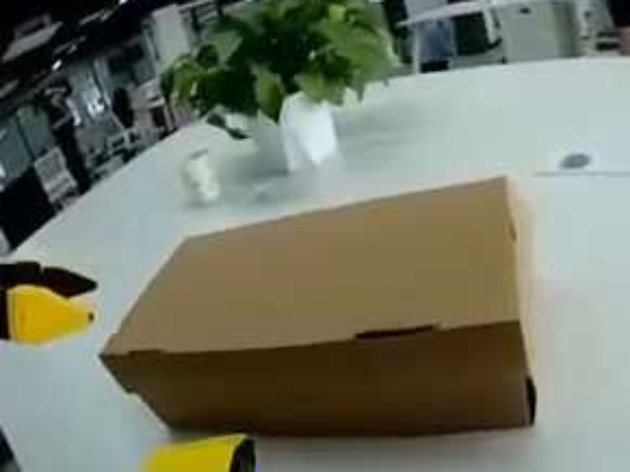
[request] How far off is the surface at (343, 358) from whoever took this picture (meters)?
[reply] It's about 0.233 m away.
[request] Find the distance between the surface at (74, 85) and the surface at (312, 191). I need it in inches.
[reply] It comes to 232.2 in.
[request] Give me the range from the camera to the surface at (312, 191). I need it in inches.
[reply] Somewhere near 26.1 in.
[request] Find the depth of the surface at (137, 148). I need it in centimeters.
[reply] About 507.8 cm from the camera.
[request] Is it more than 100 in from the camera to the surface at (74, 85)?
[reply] Yep
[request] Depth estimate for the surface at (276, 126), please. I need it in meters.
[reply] Looks like 0.738 m.
